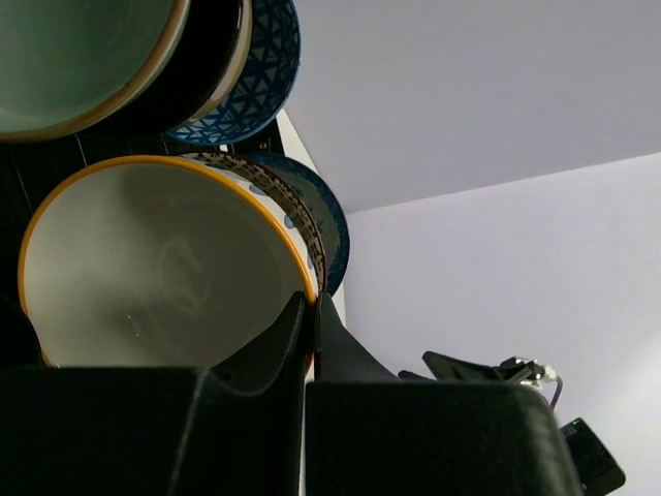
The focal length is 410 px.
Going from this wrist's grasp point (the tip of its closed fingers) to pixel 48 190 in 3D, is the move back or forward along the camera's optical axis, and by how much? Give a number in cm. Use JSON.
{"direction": "forward", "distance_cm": 5.6}

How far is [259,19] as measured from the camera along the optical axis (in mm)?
273

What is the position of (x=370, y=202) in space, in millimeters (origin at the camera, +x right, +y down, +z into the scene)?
(106, -125, 1041)

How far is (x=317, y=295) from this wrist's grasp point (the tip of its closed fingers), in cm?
1.2

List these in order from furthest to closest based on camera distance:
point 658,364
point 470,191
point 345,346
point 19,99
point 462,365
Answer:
point 470,191, point 658,364, point 462,365, point 19,99, point 345,346

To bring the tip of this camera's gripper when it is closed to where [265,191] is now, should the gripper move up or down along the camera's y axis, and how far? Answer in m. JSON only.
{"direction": "up", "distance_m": 0.039}

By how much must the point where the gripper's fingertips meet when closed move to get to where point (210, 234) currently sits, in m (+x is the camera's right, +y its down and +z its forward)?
(-0.042, -0.024, 0.014)

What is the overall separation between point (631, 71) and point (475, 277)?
47.9 cm

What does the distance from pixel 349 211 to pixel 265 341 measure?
99.2 centimetres

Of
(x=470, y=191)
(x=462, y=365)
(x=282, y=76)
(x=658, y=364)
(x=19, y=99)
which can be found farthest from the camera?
(x=470, y=191)

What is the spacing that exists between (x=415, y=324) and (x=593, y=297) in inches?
14.67

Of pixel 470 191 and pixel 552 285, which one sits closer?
pixel 552 285

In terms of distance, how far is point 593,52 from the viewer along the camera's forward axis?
0.665 m

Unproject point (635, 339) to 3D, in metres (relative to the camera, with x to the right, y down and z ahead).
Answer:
(0.604, 0.175, 0.787)

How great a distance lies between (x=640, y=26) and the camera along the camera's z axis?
62.8 centimetres

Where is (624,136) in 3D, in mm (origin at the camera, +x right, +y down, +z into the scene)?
(637, -245, 862)

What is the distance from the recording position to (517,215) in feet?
3.126

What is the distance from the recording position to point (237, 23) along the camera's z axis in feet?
0.544

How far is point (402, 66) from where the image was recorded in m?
0.671

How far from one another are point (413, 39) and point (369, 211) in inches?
19.64

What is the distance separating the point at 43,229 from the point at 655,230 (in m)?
1.071

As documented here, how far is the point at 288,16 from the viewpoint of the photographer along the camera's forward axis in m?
0.242

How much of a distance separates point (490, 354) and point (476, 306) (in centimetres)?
10.8

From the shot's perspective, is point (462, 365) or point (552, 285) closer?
point (462, 365)

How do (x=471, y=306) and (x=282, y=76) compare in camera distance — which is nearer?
(x=282, y=76)

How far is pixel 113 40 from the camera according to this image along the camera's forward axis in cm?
13.3

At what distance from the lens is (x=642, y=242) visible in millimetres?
853
